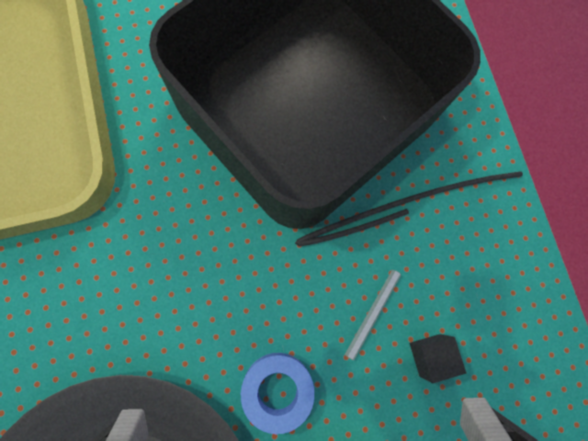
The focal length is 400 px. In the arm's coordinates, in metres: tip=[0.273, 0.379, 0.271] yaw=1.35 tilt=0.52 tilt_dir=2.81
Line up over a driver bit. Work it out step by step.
Driver bit: pixel (372, 315)
Where the gripper would land: (283, 342)
Offset right in the picture ≈ 0.075 m
Offset up in the picture ≈ 0.020 m
Picture right, in the arm's axes = (cos(yaw), sin(yaw)) = (cos(1.35), sin(1.35)) = (0.219, 0.976)
Picture up, in the arm's axes = (-sin(yaw), cos(yaw)) = (-0.976, 0.219)
Move = offset right × picture right + offset up × picture up = 0.075 × (0.219, 0.976) + 0.020 × (-0.976, 0.219) = (-0.003, 0.078) m
New position = tip + move = (0.273, 0.379) + (-0.003, 0.078) = (0.270, 0.457) m
Distance to move = √((-0.003)² + 0.078²) = 0.078 m
Lined up already (within 0.02 m)? 0.078 ≥ 0.02, so no
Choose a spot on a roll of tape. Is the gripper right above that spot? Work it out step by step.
Roll of tape: pixel (290, 412)
Where the gripper would land: (283, 342)
Offset right in the picture ≈ 0.003 m
Offset up in the picture ≈ -0.050 m
Picture right, in the arm's axes = (cos(yaw), sin(yaw)) = (cos(1.35), sin(1.35)) = (0.219, 0.976)
Picture up, in the arm's axes = (-sin(yaw), cos(yaw)) = (-0.976, 0.219)
Move = offset right × picture right + offset up × picture up = 0.003 × (0.219, 0.976) + (-0.050) × (-0.976, 0.219) = (0.049, -0.008) m
New position = tip + move = (0.273, 0.379) + (0.049, -0.008) = (0.322, 0.371) m
Distance to move = √(0.049² + (-0.008)²) = 0.050 m
Lined up (within 0.02 m)? 0.050 ≥ 0.02, so no
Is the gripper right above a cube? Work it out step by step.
Cube: pixel (437, 357)
Where the gripper would land: (283, 342)
Offset right in the picture ≈ 0.120 m
Offset up in the picture ≈ -0.013 m
Picture right, in the arm's axes = (cos(yaw), sin(yaw)) = (cos(1.35), sin(1.35)) = (0.219, 0.976)
Picture up, in the arm's axes = (-sin(yaw), cos(yaw)) = (-0.976, 0.219)
Move = offset right × picture right + offset up × picture up = 0.120 × (0.219, 0.976) + (-0.013) × (-0.976, 0.219) = (0.039, 0.114) m
New position = tip + move = (0.273, 0.379) + (0.039, 0.114) = (0.312, 0.493) m
Distance to move = √(0.039² + 0.114²) = 0.120 m
Lined up (within 0.02 m)? 0.120 ≥ 0.02, so no
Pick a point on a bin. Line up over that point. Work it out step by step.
Bin: pixel (310, 89)
Where the gripper would land: (283, 342)
Offset right in the picture ≈ 0.033 m
Offset up in the picture ≈ 0.234 m
Picture right, in the arm's axes = (cos(yaw), sin(yaw)) = (cos(1.35), sin(1.35)) = (0.219, 0.976)
Picture up, in the arm's axes = (-sin(yaw), cos(yaw)) = (-0.976, 0.219)
Move = offset right × picture right + offset up × picture up = 0.033 × (0.219, 0.976) + 0.234 × (-0.976, 0.219) = (-0.221, 0.083) m
New position = tip + move = (0.273, 0.379) + (-0.221, 0.083) = (0.052, 0.462) m
Distance to move = √((-0.221)² + 0.083²) = 0.236 m
Lined up already (within 0.02 m)? 0.236 ≥ 0.02, so no
